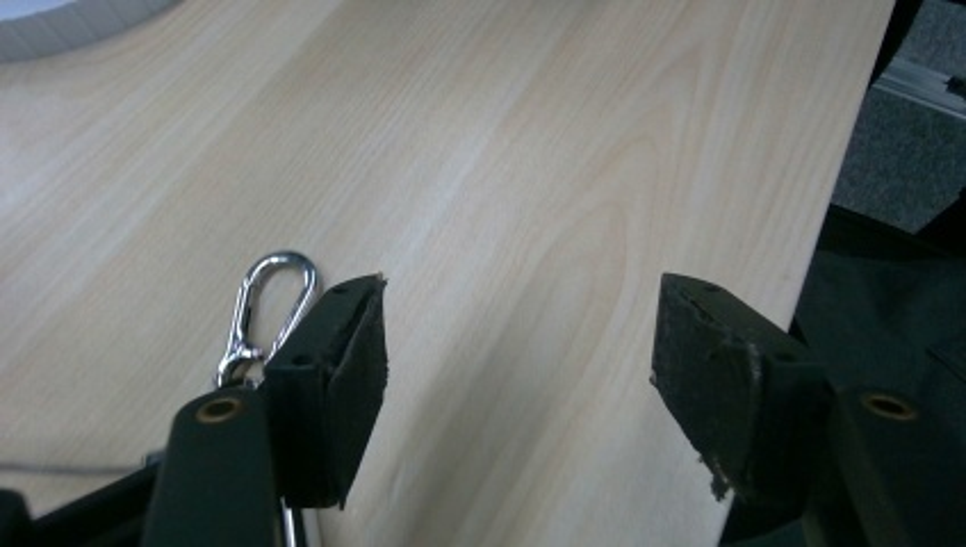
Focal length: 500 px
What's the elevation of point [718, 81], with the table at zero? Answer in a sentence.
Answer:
It's 0.0 centimetres up.
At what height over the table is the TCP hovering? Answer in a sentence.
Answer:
I'd estimate 3.3 centimetres.
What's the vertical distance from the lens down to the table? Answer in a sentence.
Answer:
It's 14.1 centimetres up.
